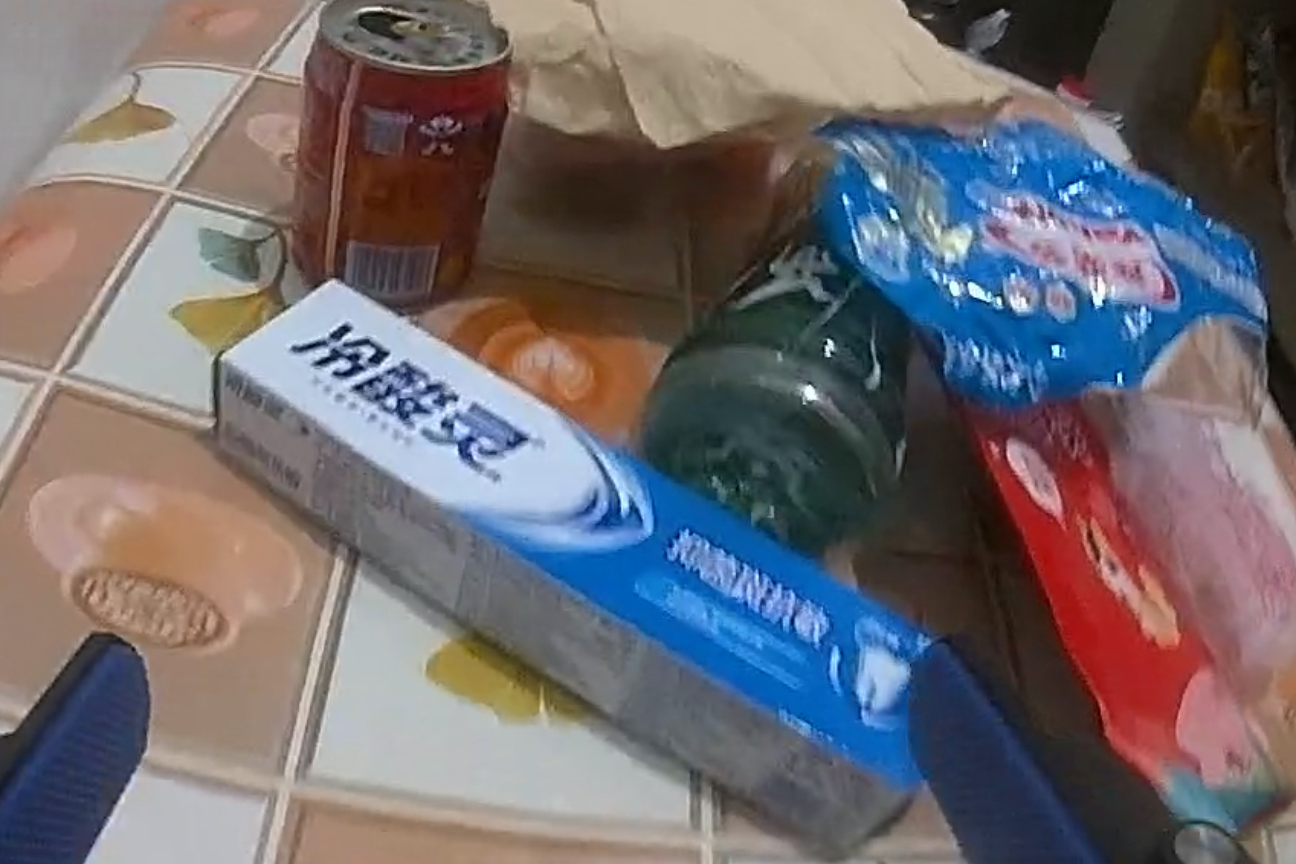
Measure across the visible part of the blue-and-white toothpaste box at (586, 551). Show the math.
True size ≈ 5.6 cm
Endpoints: (519, 662), (640, 464)
Apparent size = √((640 − 519)² + (662 − 464)²) = 232 px
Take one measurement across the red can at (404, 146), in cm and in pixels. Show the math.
True size ≈ 6.1 cm
Endpoints: (300, 123), (495, 166)
Apparent size = √((495 − 300)² + (166 − 123)²) = 200 px
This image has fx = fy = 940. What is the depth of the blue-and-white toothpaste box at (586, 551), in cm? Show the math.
Depth = focal length × true size ÷ apparent size = 940 × 5.6 ÷ 232 = 22.7 cm
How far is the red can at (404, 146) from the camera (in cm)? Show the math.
Depth = focal length × true size ÷ apparent size = 940 × 6.1 ÷ 200 = 28.7 cm
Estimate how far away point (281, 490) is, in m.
0.244
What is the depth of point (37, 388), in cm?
25.1
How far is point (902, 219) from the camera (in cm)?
24.3
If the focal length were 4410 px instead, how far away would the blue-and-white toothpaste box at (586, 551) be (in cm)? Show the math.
Depth = focal length × true size ÷ apparent size = 4410 × 5.6 ÷ 232 = 106.4 cm
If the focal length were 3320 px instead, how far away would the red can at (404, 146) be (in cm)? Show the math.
Depth = focal length × true size ÷ apparent size = 3320 × 6.1 ÷ 200 = 101.3 cm
